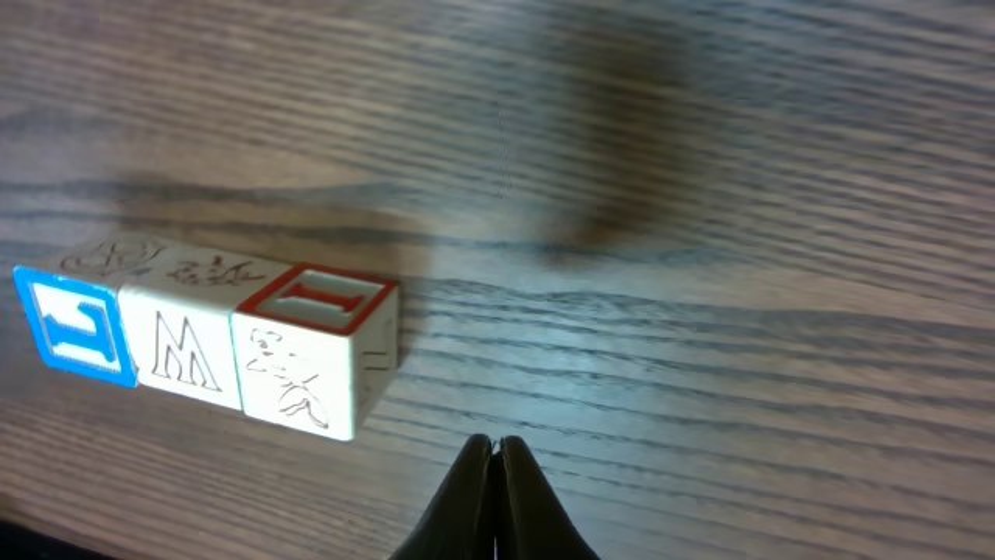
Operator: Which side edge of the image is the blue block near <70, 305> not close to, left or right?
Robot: right
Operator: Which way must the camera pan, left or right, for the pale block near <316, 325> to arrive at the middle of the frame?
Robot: left
